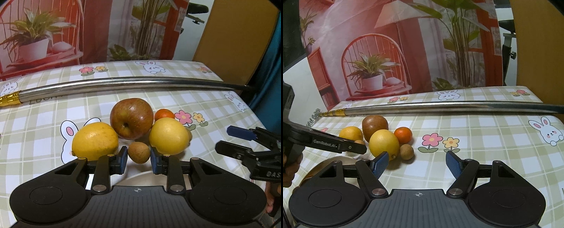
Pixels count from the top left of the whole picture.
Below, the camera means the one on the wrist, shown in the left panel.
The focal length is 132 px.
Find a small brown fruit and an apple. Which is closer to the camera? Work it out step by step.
Small brown fruit: at (138, 152), depth ≈ 13.8 cm
Apple: at (131, 118), depth ≈ 17.8 cm
Comparison: 13.8 < 17.8
Closer: small brown fruit
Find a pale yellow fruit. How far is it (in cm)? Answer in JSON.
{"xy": [168, 135], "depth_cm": 17.5}
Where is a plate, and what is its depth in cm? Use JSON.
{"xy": [140, 177], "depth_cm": 15.2}
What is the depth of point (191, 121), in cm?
26.8
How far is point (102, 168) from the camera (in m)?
0.08
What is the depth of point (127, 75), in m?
0.34
